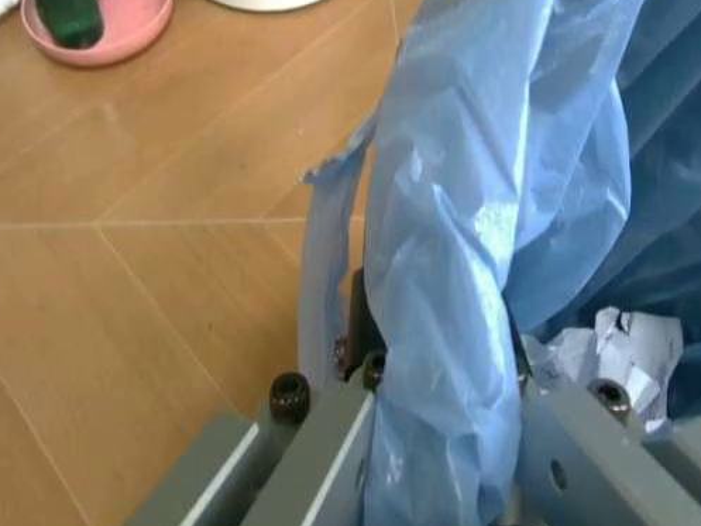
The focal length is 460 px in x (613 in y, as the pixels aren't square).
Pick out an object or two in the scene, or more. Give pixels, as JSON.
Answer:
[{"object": "paper", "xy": [615, 350]}]

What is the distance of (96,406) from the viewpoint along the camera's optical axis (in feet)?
1.488

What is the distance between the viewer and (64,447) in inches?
17.12

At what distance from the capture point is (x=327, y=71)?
68.1cm

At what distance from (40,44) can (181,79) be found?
0.191m

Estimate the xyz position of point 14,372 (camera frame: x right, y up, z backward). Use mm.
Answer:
(-328, -81, -463)

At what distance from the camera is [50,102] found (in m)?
0.625

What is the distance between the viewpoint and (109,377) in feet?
1.528

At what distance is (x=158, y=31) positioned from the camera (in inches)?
26.94

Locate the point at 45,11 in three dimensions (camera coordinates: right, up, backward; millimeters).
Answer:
(-411, 255, -633)

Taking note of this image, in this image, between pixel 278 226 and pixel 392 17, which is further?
pixel 392 17

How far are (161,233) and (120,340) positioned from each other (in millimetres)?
106

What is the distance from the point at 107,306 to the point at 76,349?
0.042 m

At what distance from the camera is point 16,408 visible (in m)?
0.449

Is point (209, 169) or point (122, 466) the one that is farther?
point (209, 169)

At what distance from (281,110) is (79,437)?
0.379m

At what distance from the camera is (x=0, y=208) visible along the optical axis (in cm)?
54.8

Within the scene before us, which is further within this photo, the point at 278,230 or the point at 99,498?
the point at 278,230
